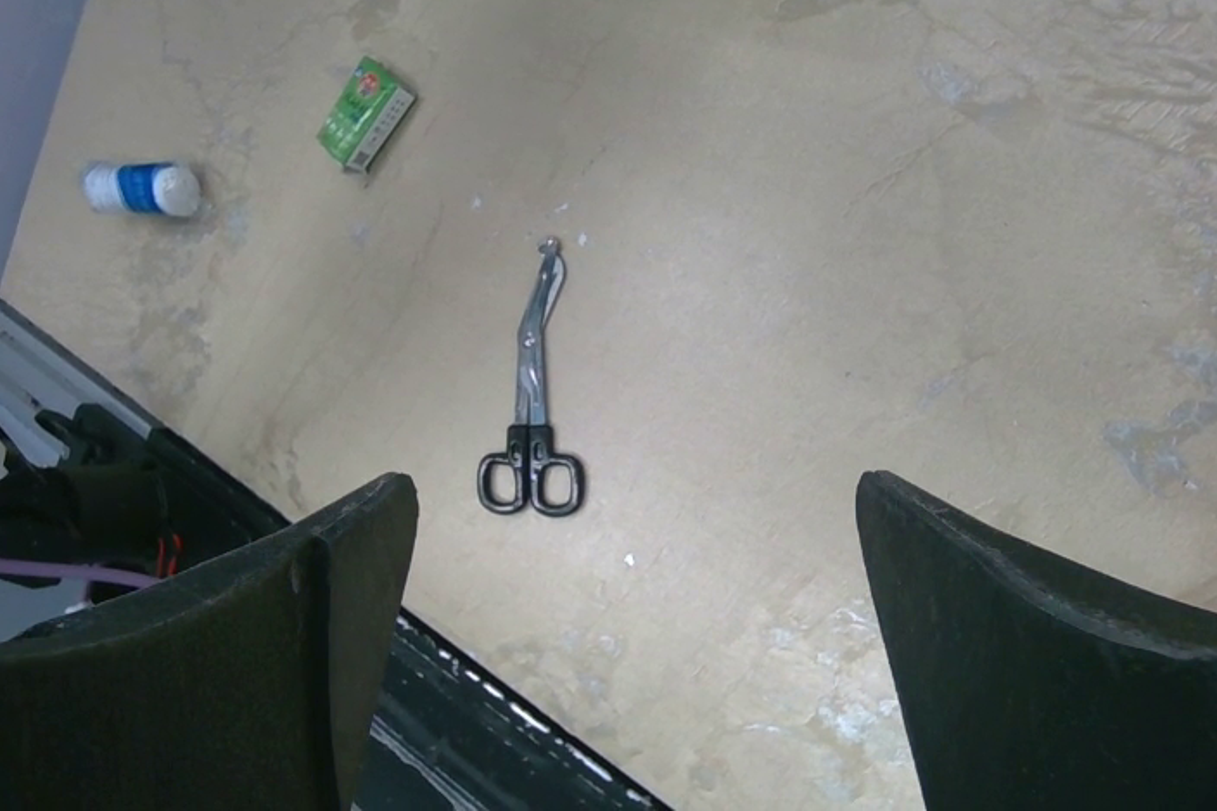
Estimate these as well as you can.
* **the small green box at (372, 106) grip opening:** 3.6 cm
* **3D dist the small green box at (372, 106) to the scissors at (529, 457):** 21.9 cm
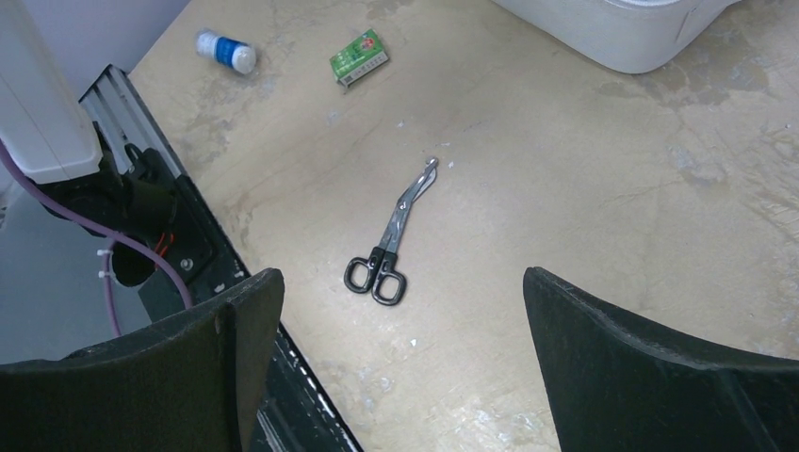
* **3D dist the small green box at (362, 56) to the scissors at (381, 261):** 21.4 cm
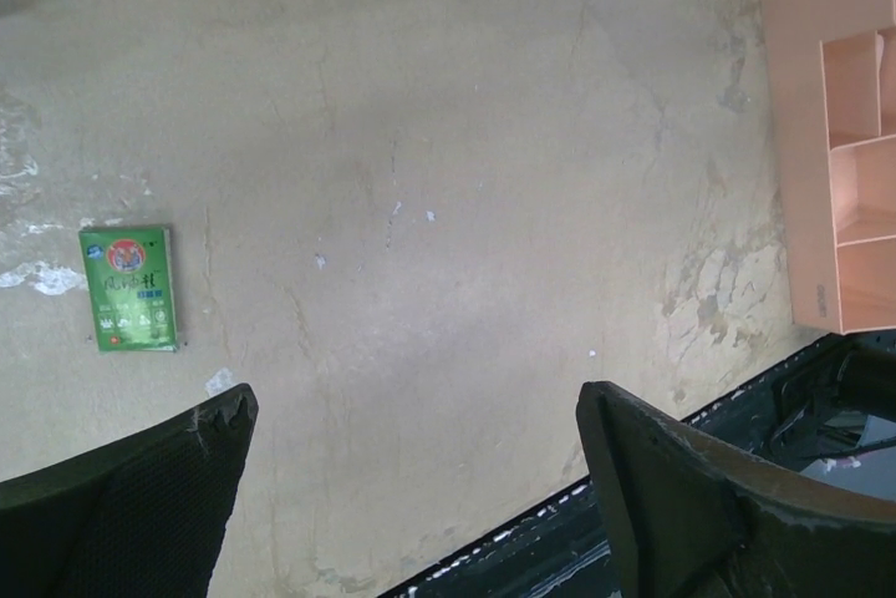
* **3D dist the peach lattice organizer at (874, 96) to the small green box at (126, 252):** 50.3 cm
